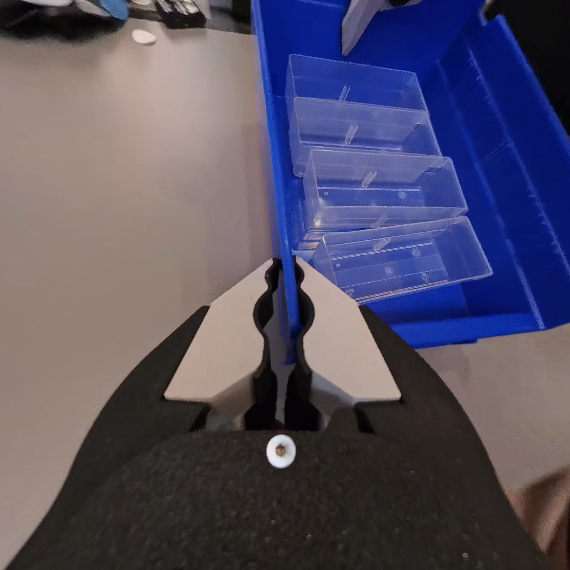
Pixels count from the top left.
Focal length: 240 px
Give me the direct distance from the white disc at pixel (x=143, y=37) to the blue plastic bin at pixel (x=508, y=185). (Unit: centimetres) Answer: 43.3 cm.
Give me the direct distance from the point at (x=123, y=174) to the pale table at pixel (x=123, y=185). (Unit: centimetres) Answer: 1.2 cm.
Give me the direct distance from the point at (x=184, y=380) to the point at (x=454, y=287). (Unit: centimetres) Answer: 25.7 cm.
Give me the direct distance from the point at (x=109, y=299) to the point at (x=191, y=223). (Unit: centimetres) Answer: 9.1 cm.
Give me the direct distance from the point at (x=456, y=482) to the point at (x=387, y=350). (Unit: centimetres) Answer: 3.5 cm.
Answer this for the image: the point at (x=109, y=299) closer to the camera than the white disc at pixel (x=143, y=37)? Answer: Yes.
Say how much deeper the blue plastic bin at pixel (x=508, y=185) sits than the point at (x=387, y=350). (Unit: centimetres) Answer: 12.0 cm.
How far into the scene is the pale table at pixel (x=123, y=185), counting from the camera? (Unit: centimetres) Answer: 22.0 cm.
